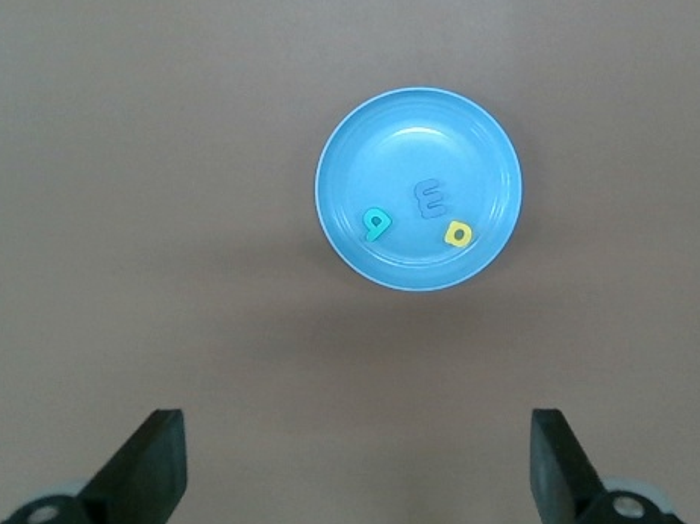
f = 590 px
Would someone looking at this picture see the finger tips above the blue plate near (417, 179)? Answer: no
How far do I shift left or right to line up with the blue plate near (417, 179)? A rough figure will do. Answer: 3 cm right
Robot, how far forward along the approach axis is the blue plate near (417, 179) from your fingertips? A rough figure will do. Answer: 42 cm
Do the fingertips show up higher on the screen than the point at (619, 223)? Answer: no
